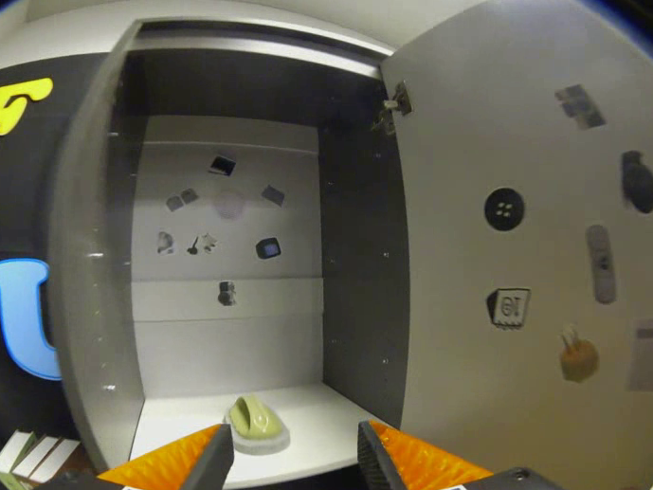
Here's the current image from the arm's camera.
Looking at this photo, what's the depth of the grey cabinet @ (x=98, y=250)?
Approx. 267 mm.
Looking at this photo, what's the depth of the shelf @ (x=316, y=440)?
Approx. 329 mm.
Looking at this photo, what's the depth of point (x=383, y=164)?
Approx. 428 mm.
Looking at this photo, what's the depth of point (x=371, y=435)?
Approx. 117 mm.
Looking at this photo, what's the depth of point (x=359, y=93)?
Approx. 469 mm.
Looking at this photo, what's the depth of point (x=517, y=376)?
Approx. 207 mm.
